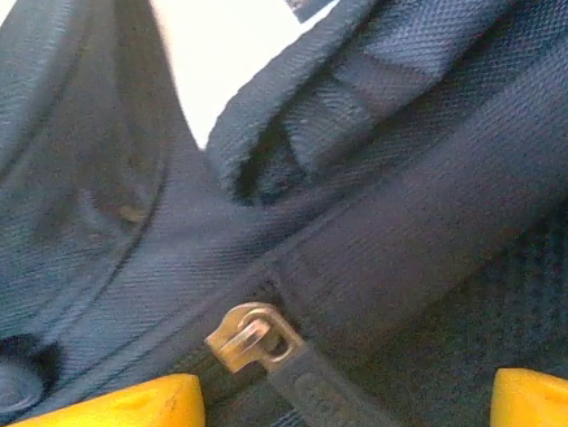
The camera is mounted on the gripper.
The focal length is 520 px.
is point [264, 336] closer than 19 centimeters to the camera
Yep.
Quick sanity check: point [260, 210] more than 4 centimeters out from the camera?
Yep.
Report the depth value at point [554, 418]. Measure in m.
0.068 meters.
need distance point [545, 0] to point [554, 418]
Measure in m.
0.072 meters.
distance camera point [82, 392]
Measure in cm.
10.8 centimeters.
